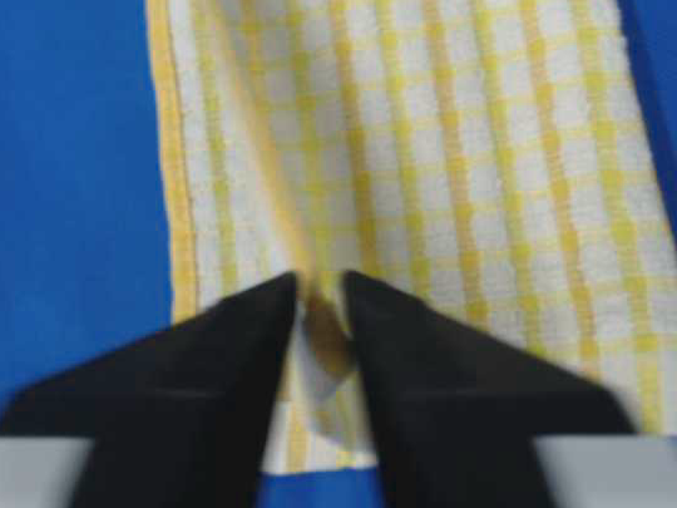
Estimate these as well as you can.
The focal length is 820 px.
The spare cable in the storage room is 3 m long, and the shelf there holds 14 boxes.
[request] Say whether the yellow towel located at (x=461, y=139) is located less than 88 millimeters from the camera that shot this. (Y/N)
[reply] N
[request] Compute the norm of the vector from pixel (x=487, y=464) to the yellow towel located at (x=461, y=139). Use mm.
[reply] 147 millimeters
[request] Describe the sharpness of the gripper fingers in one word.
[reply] Blurry
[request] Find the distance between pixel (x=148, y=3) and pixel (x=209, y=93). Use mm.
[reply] 38 millimeters
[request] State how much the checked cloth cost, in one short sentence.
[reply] I can't tell the cloth's price from the photo.
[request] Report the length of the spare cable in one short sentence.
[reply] The spare cable is 3 m long.
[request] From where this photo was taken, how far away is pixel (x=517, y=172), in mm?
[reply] 209 millimeters
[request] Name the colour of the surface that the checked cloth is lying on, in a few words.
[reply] On a blue surface.
